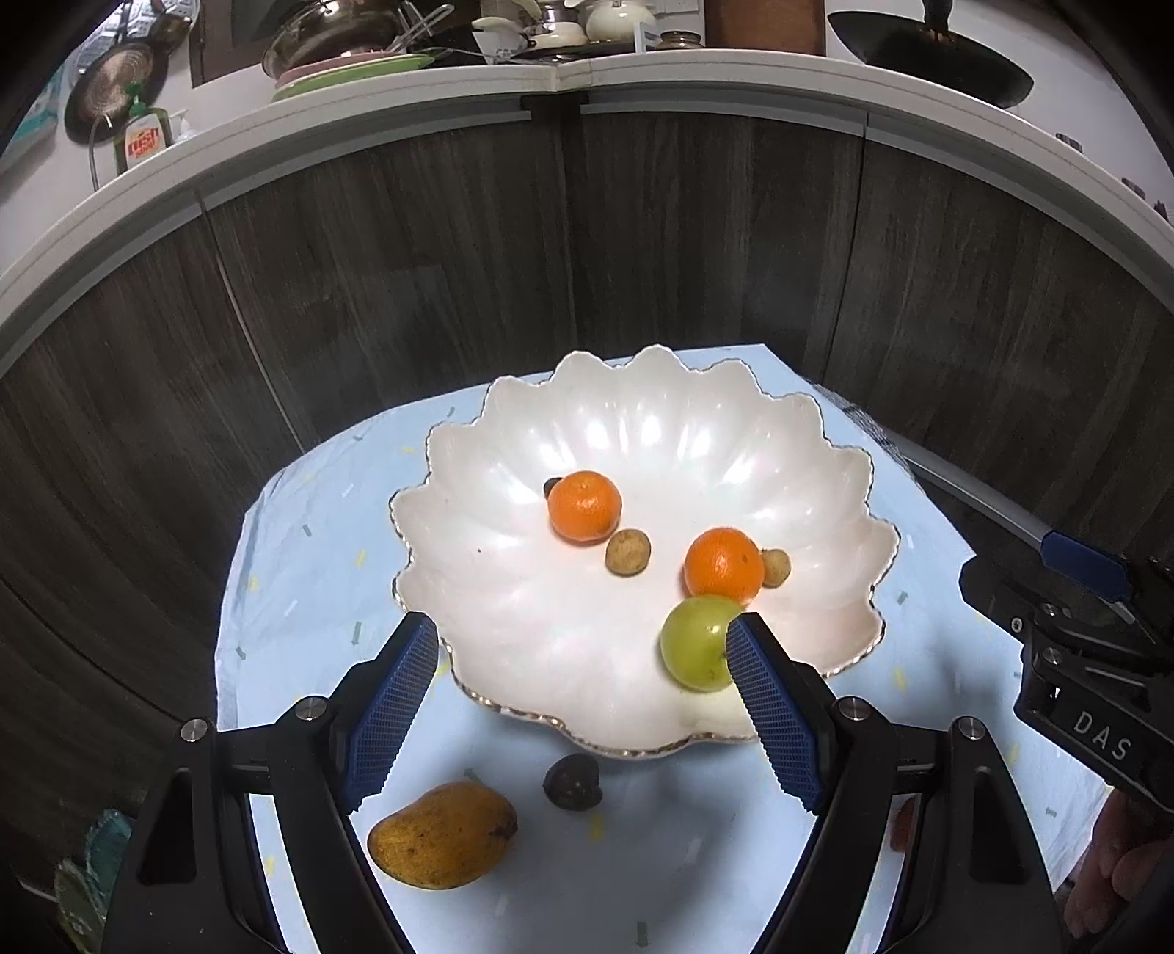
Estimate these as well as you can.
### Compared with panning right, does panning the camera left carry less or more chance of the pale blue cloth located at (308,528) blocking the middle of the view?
More

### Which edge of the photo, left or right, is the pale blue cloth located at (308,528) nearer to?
Left

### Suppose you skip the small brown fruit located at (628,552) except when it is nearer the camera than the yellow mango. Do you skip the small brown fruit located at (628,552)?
Yes

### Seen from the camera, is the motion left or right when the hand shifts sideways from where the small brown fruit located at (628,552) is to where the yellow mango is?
Left

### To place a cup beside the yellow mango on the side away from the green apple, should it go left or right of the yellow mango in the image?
Left

